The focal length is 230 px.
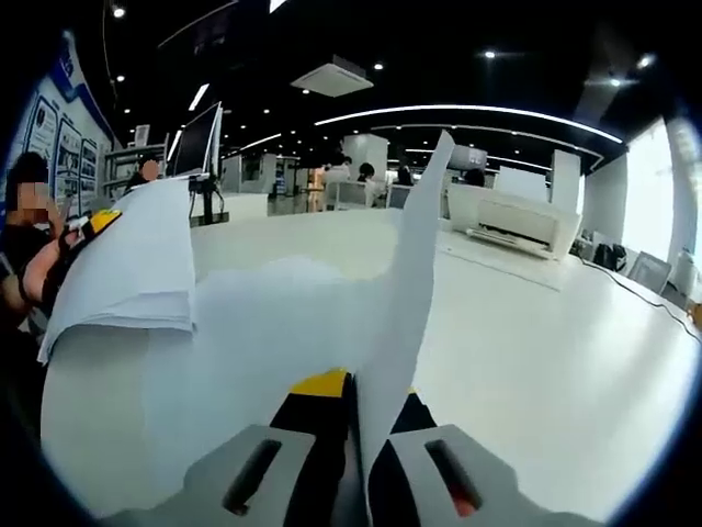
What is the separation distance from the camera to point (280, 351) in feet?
0.453

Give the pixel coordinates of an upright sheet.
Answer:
[397,286]

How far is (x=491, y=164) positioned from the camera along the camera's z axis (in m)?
4.328

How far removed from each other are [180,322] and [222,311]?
4.3 cm

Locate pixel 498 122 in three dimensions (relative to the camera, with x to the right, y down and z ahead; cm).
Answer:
(307.0, -302.1, 340.0)

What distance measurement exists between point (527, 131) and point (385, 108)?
3.078m

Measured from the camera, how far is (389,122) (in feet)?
14.250

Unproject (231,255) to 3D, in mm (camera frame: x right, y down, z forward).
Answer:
(-178, -17, 312)

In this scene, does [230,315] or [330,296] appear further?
[330,296]

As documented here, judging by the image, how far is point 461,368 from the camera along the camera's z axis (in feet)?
0.427

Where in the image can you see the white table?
(548,362)

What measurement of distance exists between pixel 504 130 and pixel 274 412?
5520mm

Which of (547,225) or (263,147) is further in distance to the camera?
(263,147)

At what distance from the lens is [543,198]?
2.027 ft

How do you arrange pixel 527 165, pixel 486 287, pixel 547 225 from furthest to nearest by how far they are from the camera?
pixel 527 165 > pixel 547 225 > pixel 486 287

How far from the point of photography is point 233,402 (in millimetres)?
93

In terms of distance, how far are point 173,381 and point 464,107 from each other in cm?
447.9

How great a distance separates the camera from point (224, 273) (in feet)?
0.802

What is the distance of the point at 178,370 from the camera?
0.102 m
